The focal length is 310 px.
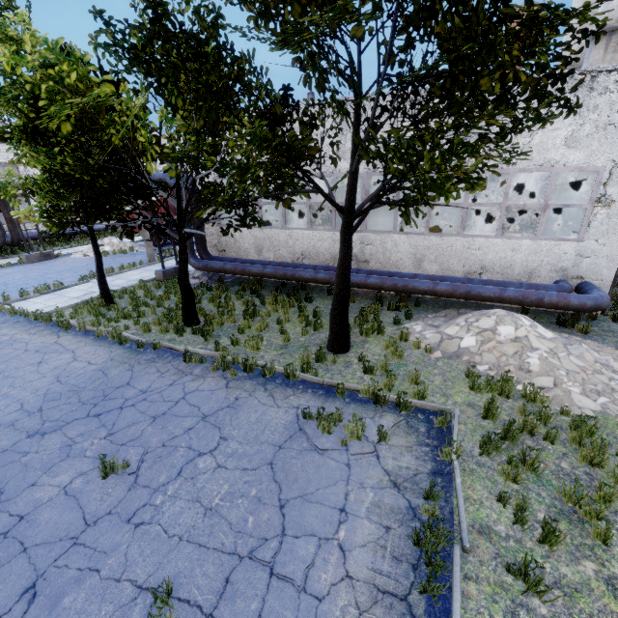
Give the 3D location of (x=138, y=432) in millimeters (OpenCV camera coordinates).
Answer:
(-3546, 2562, 6430)

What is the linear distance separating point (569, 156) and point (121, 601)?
15615 mm

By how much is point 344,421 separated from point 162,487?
141 inches

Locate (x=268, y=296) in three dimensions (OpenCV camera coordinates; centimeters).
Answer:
(-184, -55, 1417)

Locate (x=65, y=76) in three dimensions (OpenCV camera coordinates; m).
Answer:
(-4.49, -4.28, 5.70)

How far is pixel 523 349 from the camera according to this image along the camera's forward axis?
327 inches

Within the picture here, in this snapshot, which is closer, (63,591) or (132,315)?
(63,591)

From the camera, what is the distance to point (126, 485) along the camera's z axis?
529cm

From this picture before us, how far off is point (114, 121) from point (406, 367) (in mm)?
9525

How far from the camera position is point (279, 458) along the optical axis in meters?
5.77

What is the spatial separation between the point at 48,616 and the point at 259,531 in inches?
100

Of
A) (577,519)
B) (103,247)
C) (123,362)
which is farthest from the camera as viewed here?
(103,247)

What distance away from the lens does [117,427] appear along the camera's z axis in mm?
6570

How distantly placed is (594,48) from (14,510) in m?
29.6

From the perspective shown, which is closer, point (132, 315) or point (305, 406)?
point (305, 406)

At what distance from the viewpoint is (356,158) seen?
24.0ft

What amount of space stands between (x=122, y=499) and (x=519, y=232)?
2925cm

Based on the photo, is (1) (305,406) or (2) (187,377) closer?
(1) (305,406)

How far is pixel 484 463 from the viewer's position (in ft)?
18.3

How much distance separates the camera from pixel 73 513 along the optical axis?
4840mm

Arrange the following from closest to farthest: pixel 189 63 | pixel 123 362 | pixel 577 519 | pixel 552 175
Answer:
pixel 577 519
pixel 189 63
pixel 123 362
pixel 552 175

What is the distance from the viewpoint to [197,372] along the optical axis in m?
8.48

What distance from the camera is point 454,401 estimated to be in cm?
721
